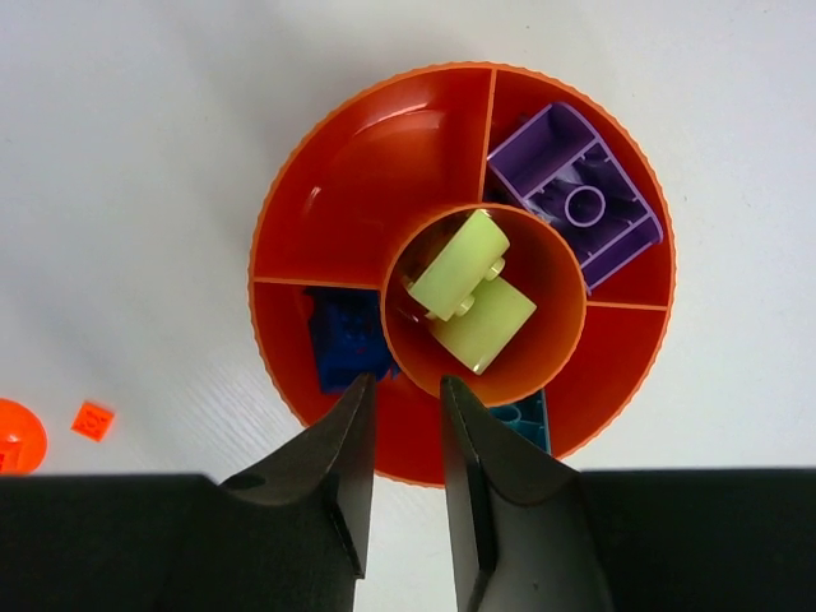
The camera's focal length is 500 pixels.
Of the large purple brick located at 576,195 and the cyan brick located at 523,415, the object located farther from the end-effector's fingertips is the large purple brick.
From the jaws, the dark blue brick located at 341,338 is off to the left as seen in the photo.
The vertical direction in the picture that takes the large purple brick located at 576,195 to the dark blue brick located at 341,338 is down.
